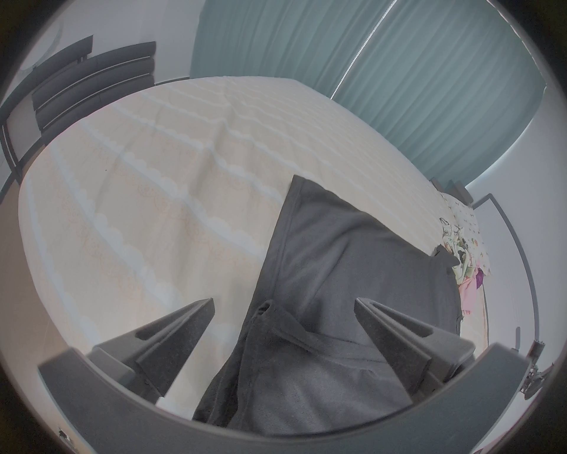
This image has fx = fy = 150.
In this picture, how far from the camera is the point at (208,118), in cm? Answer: 22.7
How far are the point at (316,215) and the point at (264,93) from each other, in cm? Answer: 49.7
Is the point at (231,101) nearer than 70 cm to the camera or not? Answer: yes
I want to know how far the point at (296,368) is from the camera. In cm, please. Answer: 9.5
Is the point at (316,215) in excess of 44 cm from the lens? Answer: no
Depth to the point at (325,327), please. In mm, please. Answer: 123
